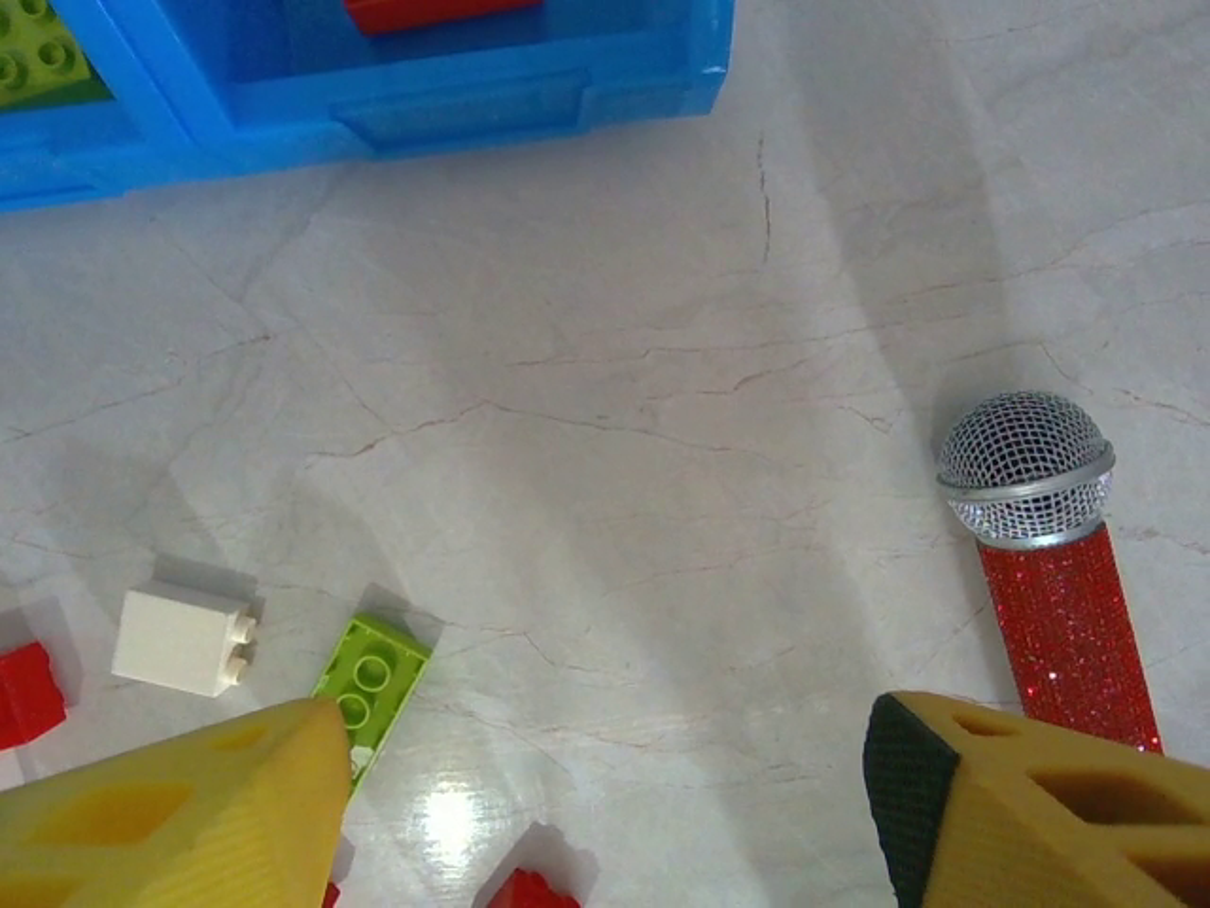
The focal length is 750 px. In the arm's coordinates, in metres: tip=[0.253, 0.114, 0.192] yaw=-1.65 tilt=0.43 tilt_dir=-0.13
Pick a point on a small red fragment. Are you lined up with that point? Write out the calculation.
Small red fragment: pixel (31, 698)
Spot straight below the gripper: (595, 537)
Error right in the picture ≈ -0.200 m
Error up in the picture ≈ -0.053 m
Picture right, in the arm's axes = (cos(yaw), sin(yaw)) = (cos(-1.65), sin(-1.65)) = (-0.079, -0.997)
Picture up, in the arm's axes = (-sin(yaw), cos(yaw)) = (0.997, -0.079)
Move = error right · picture right + error up · picture up = -0.200 · (-0.079, -0.997) + (-0.053) · (0.997, -0.079) = (-0.037, 0.204) m
Target = tip + move = (0.253, 0.114) + (-0.037, 0.204) = (0.216, 0.318) m
Distance to move = √((-0.037)² + 0.204²) = 0.207 m
Lined up (within 0.02 m)? 0.207 ≥ 0.02, so no
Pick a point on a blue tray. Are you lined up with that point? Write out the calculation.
Blue tray: pixel (229, 86)
Spot straight below the gripper: (595, 537)
Error right in the picture ≈ -0.101 m
Error up in the picture ≈ 0.137 m
Picture right, in the arm's axes = (cos(yaw), sin(yaw)) = (cos(-1.65), sin(-1.65)) = (-0.079, -0.997)
Picture up, in the arm's axes = (-sin(yaw), cos(yaw)) = (0.997, -0.079)
Move = error right · picture right + error up · picture up = -0.101 · (-0.079, -0.997) + 0.137 · (0.997, -0.079) = (0.145, 0.090) m
Target = tip + move = (0.253, 0.114) + (0.145, 0.090) = (0.398, 0.204) m
Distance to move = √(0.145² + 0.090²) = 0.171 m
Lined up (within 0.02 m)? 0.171 ≥ 0.02, so no
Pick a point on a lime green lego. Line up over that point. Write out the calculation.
Lime green lego: pixel (375, 666)
Spot straight below the gripper: (595, 537)
Error right in the picture ≈ -0.081 m
Error up in the picture ≈ -0.045 m
Picture right, in the arm's axes = (cos(yaw), sin(yaw)) = (cos(-1.65), sin(-1.65)) = (-0.079, -0.997)
Picture up, in the arm's axes = (-sin(yaw), cos(yaw)) = (0.997, -0.079)
Move = error right · picture right + error up · picture up = -0.081 · (-0.079, -0.997) + (-0.045) · (0.997, -0.079) = (-0.038, 0.084) m
Target = tip + move = (0.253, 0.114) + (-0.038, 0.084) = (0.215, 0.198) m
Distance to move = √((-0.038)² + 0.084²) = 0.092 m
Already lined up (within 0.02 m)? 0.092 ≥ 0.02, so no
